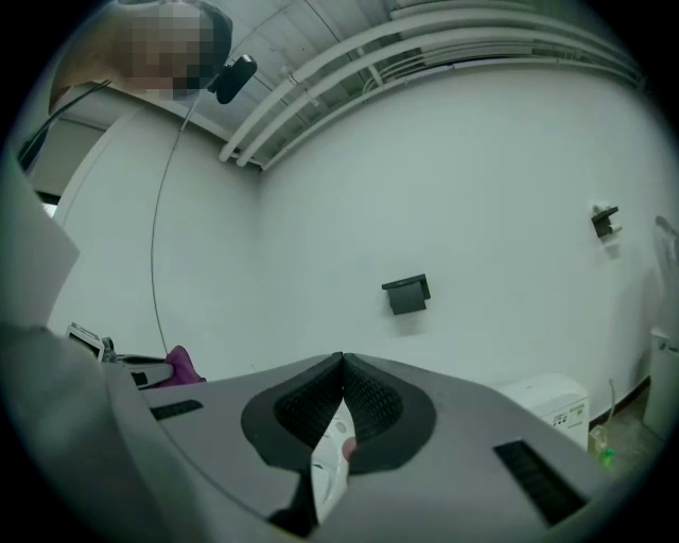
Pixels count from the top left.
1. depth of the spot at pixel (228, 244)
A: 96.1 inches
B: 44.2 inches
B: 44.2 inches
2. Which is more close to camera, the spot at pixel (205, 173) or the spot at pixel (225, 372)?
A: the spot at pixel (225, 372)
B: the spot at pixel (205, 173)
A: the spot at pixel (225, 372)
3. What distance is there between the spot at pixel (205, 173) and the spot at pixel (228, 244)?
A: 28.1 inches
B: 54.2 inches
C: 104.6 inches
A: 28.1 inches
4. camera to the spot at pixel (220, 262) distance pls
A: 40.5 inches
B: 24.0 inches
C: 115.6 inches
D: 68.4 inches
A: 40.5 inches
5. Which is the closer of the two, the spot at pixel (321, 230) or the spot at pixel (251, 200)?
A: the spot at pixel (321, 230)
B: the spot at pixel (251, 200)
A: the spot at pixel (321, 230)
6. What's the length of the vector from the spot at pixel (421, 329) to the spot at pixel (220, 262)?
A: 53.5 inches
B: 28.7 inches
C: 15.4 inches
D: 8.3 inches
A: 53.5 inches
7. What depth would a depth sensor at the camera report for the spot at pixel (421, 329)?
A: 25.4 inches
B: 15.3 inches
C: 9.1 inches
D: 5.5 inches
A: 25.4 inches
